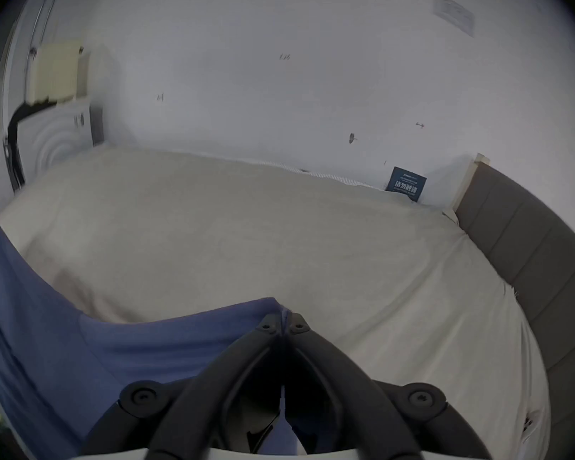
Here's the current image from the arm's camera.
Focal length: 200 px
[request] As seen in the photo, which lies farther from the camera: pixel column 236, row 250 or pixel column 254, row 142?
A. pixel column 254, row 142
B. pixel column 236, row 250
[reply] A
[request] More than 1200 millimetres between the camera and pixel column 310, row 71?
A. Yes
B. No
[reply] B
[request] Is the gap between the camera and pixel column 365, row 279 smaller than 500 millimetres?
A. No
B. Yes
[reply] B
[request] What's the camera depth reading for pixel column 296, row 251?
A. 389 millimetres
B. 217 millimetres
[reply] A
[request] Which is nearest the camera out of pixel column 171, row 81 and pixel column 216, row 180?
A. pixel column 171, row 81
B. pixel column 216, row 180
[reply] B
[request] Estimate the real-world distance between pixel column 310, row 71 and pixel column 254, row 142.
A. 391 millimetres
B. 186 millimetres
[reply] A
